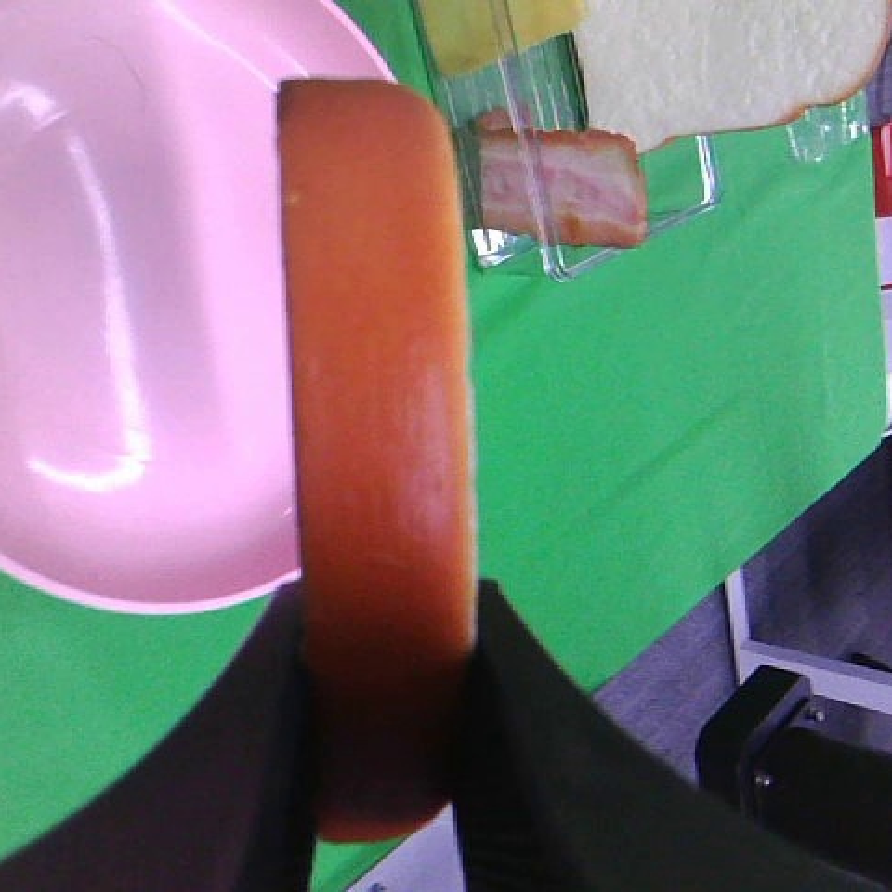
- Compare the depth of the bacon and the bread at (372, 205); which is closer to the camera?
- the bread
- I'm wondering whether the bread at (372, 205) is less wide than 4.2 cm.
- yes
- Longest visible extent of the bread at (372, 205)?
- 7.9 cm
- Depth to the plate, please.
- 27.6 cm
